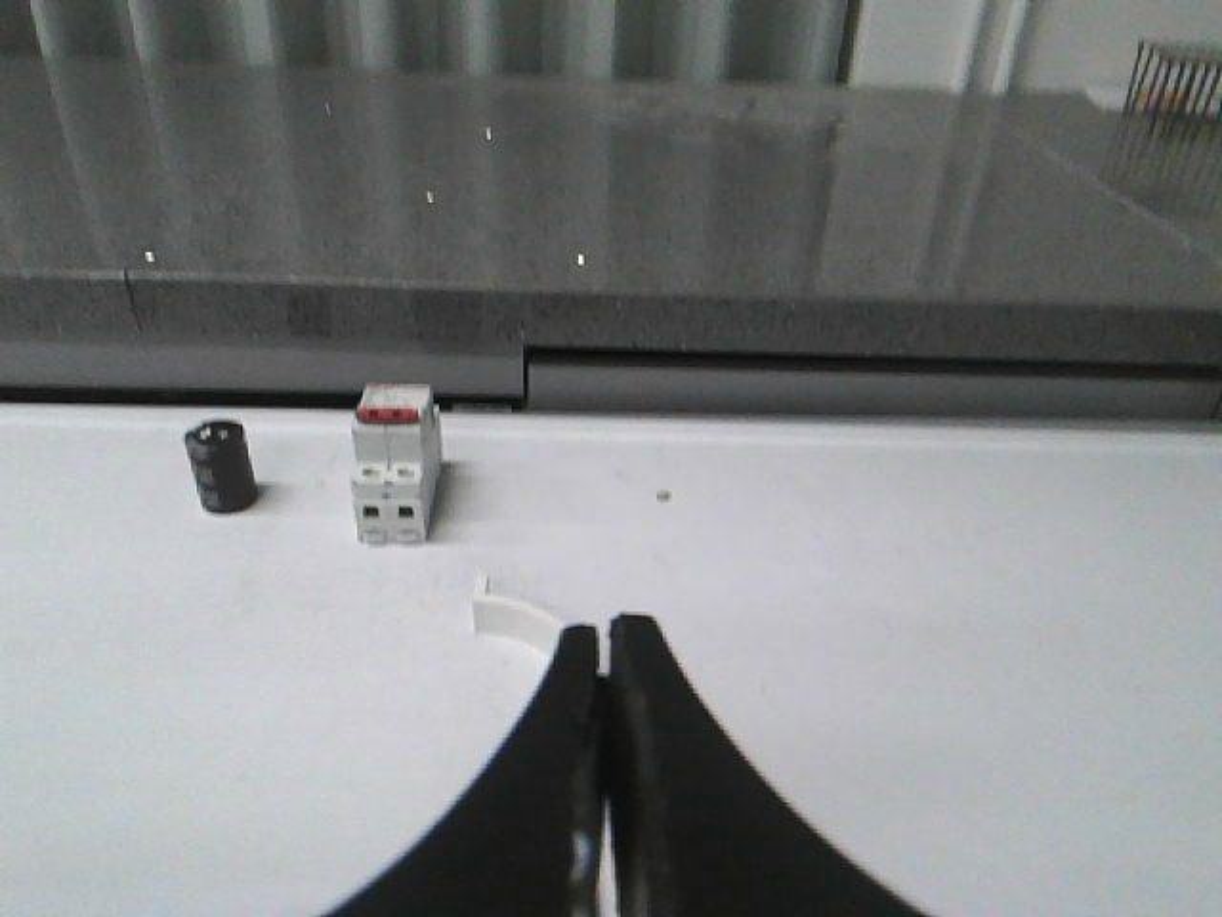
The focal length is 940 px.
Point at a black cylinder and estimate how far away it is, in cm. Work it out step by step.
Position in the image: (218, 453)
Endpoints: (210, 420), (231, 510)
Apparent span = √((231 − 210)² + (510 − 420)²) = 92 px
Real span ≈ 5.0 cm
Distance = focal length × real span / apparent span = 940 × 5.0 / 92 = 51.1 cm
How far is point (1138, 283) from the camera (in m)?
0.587
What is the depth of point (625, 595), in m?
0.476
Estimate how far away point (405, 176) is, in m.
0.717
